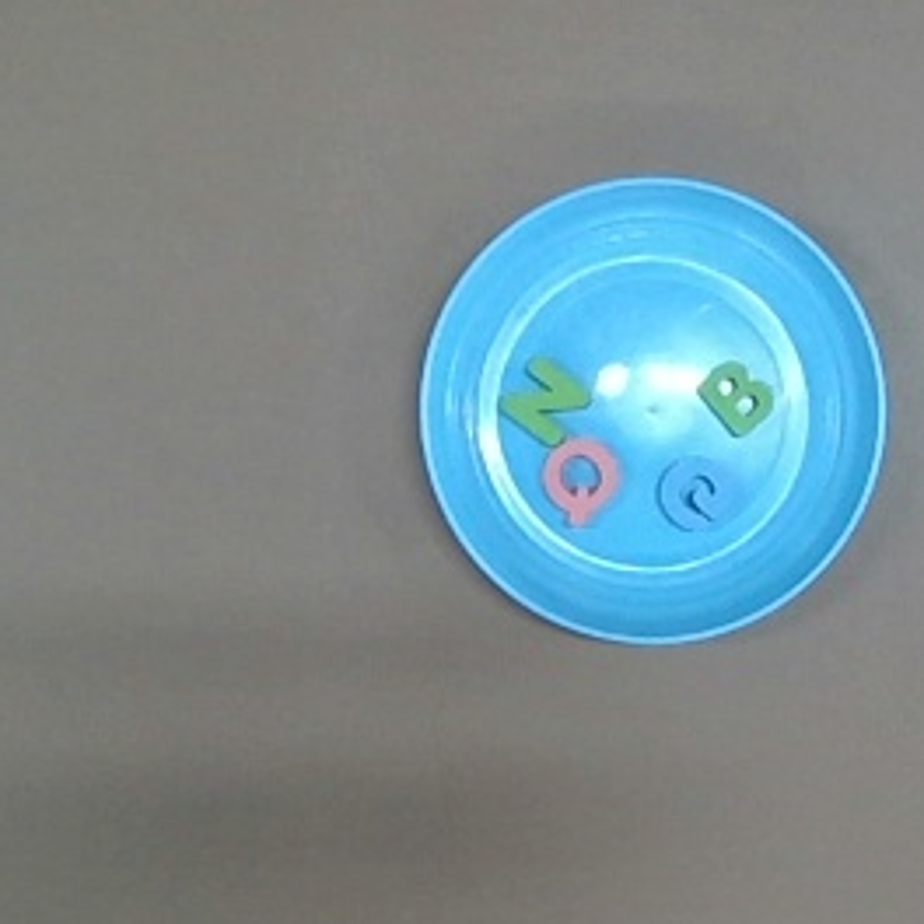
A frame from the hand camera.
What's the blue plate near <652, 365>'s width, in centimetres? 19.7 centimetres
